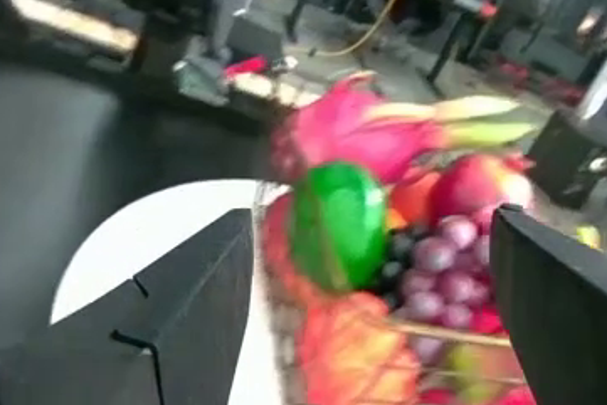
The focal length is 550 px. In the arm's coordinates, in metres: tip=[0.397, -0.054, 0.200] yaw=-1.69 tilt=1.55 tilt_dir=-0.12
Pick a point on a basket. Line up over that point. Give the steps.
Basket: at (384, 273)
Where the gripper would land: below the picture
Gap right in the picture ≈ 0.079 m
Gap up in the picture ≈ 0.193 m
Picture right, in the arm's axes = (cos(yaw), sin(yaw)) = (cos(-1.69), sin(-1.69)) = (-0.119, -0.993)
Picture up, in the arm's axes = (-sin(yaw), cos(yaw)) = (0.993, -0.119)
Move = gap right × picture right + gap up × picture up = 0.079 × (-0.119, -0.993) + 0.193 × (0.993, -0.119) = (0.182, -0.101) m
Target = tip + move = (0.397, -0.054) + (0.182, -0.101) = (0.579, -0.155) m
Length of the move = √(0.182² + (-0.101)²) = 0.208 m
Lined up before moving (within 0.02 m)? 0.208 ≥ 0.02, so no
